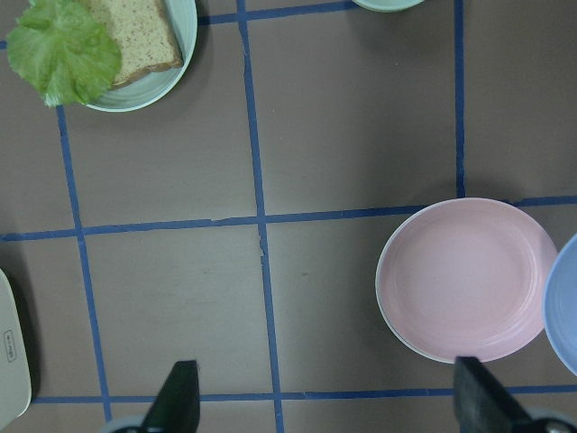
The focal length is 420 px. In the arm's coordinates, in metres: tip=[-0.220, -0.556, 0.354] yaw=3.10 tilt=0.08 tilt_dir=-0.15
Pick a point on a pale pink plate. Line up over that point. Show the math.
Pale pink plate: at (463, 268)
Going straight down, the gripper lands at: (327, 233)
Gap right in the picture: about 0.164 m
Gap up in the picture: about -0.043 m
Picture right, in the arm's axes = (cos(yaw), sin(yaw)) = (cos(3.10), sin(3.10)) = (-0.999, 0.042)
Picture up, in the arm's axes = (-sin(yaw), cos(yaw)) = (-0.042, -0.999)
Move = gap right * picture right + gap up * picture up = 0.164 * (-0.999, 0.042) + (-0.043) * (-0.042, -0.999) = (-0.162, 0.050) m
New position = tip + move = (-0.220, -0.556) + (-0.162, 0.050) = (-0.382, -0.506) m
Distance to move = sqrt((-0.162)^2 + 0.050^2) = 0.170 m
Lined up already (within 0.02 m)? 0.170 >= 0.02, so no
